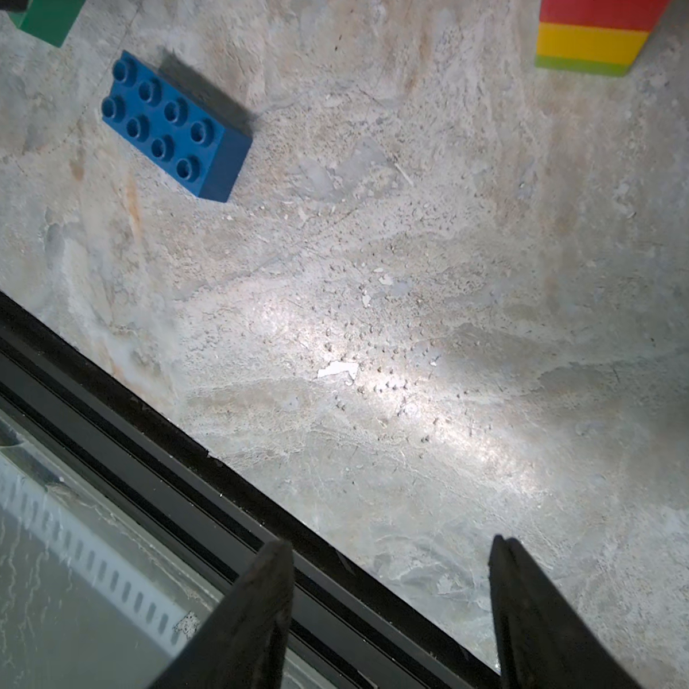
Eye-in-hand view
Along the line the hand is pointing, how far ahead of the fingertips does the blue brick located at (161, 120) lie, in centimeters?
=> 12.9 centimeters along the approach axis.
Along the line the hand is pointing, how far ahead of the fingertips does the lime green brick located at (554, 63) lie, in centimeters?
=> 10.2 centimeters along the approach axis.
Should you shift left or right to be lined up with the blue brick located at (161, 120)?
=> The blue brick located at (161, 120)? left.
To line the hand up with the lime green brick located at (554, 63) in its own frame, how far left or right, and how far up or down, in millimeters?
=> It's 60 millimeters to the right and 109 millimeters up in the gripper's frame.
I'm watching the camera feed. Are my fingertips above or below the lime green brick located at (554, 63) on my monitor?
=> In the 2D image, the fingertips are below the lime green brick located at (554, 63).
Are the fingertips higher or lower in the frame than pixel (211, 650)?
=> The fingertips are higher in the frame.
